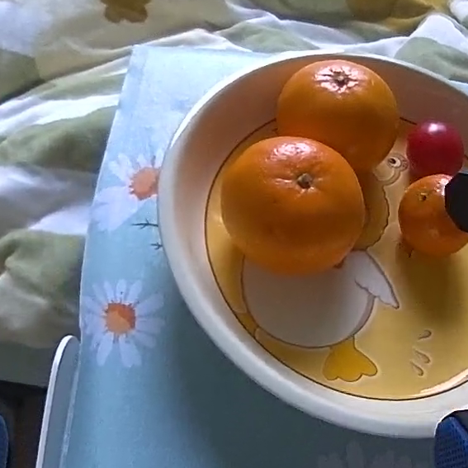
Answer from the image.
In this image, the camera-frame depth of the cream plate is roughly 20.7 cm.
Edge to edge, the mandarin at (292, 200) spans 5.6 cm.
